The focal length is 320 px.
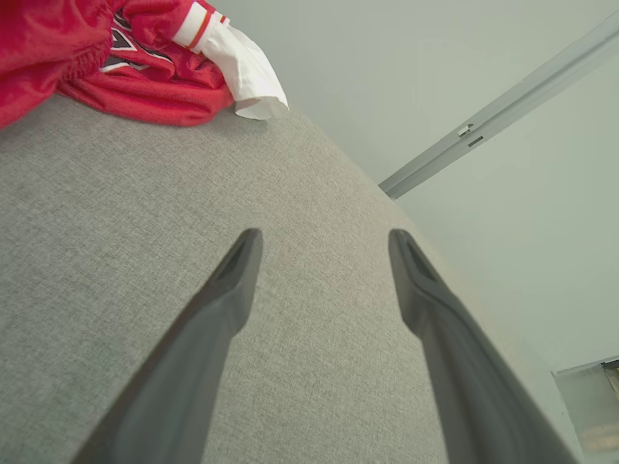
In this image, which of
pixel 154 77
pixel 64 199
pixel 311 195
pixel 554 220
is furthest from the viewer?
pixel 554 220

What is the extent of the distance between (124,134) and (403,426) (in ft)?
0.92

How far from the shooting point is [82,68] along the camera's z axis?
167mm

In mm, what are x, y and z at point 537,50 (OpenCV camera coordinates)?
(395, -315, 513)

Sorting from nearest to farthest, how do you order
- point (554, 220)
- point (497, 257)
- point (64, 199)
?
point (64, 199) < point (554, 220) < point (497, 257)

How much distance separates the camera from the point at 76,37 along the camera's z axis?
0.466ft

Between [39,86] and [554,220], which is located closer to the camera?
[39,86]

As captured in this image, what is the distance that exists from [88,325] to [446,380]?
0.15 meters

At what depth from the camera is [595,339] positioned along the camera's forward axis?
902 mm

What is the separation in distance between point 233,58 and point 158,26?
0.162ft

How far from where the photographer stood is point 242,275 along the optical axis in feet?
0.29

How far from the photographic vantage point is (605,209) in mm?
669

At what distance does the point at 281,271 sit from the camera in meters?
0.23

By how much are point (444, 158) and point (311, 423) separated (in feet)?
2.12

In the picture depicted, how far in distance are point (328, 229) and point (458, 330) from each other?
8.57 inches

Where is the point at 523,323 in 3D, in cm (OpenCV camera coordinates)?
(64.7, 27.7, 93.3)

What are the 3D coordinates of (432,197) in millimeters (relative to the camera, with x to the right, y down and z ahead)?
(303, -84, 763)

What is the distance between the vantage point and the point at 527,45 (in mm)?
511

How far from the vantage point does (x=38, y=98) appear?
14.2cm

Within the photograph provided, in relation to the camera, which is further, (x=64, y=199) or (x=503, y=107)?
(x=503, y=107)

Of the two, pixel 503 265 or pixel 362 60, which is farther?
pixel 503 265

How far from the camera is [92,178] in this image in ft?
0.55

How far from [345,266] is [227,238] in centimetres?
11.3
